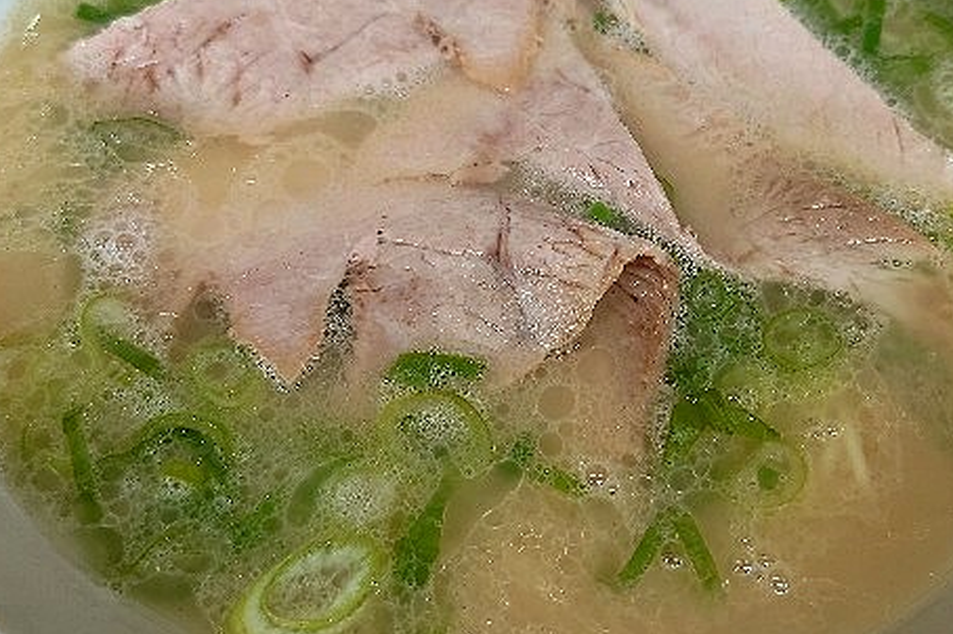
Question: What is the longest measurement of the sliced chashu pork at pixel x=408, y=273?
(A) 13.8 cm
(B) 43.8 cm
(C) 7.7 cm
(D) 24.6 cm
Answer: C

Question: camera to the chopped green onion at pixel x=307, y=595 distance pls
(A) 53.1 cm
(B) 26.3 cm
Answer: B

